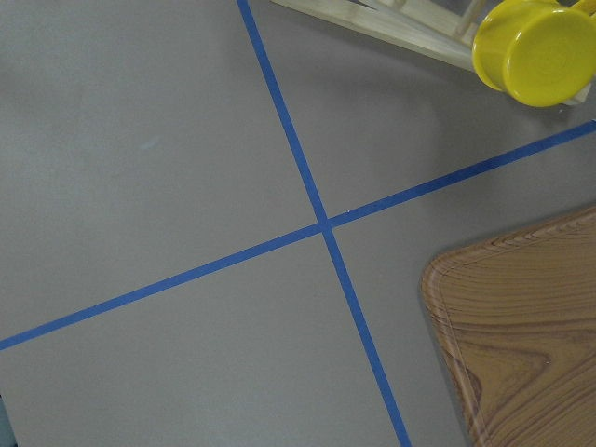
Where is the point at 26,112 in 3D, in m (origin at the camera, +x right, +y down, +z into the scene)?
(-0.294, -0.123, 0.466)

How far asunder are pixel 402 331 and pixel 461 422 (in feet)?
0.328

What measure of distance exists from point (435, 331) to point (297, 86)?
0.886 feet

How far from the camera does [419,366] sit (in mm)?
413

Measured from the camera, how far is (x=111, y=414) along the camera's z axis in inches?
17.90

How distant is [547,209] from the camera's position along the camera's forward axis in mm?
397

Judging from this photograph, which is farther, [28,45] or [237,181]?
[28,45]

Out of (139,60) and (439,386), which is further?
(139,60)

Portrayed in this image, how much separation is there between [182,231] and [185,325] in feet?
0.317

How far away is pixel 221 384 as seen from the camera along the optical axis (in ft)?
1.440

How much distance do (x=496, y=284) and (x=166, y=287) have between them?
12.61 inches

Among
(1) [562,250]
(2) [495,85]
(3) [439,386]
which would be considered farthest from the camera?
(3) [439,386]

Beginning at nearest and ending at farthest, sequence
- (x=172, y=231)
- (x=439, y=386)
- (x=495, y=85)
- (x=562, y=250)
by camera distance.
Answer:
(x=495, y=85), (x=562, y=250), (x=439, y=386), (x=172, y=231)

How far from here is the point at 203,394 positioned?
441 mm

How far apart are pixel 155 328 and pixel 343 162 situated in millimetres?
257

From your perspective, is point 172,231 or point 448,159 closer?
point 448,159

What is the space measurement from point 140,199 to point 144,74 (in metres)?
0.130

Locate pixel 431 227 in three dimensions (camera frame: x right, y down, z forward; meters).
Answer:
(0.127, 0.002, 0.411)

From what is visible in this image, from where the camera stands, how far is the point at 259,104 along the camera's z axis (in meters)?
0.433

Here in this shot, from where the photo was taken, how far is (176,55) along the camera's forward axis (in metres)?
0.444

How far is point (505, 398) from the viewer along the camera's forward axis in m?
0.388

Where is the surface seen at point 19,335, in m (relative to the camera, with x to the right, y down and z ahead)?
(-0.303, 0.120, 0.468)

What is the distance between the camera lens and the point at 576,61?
29.9 centimetres
